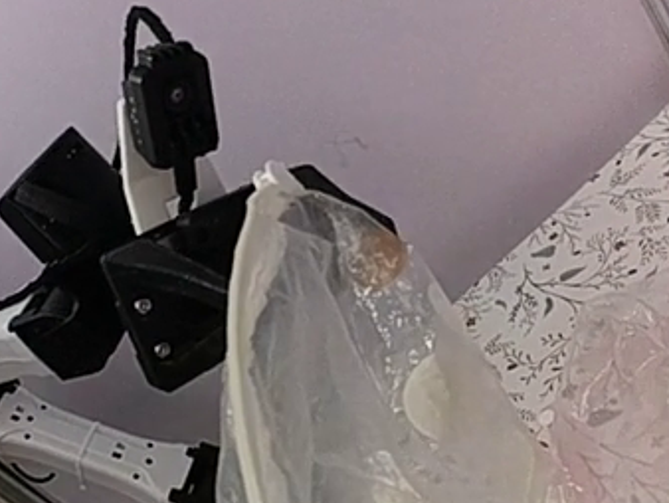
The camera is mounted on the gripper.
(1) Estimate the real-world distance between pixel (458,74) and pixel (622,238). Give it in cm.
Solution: Roughly 26.3 centimeters.
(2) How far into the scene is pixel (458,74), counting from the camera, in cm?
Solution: I'd say 76.0 centimeters.
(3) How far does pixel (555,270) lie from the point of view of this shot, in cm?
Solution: That's 69.8 centimeters.
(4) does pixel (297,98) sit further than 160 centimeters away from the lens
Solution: nope
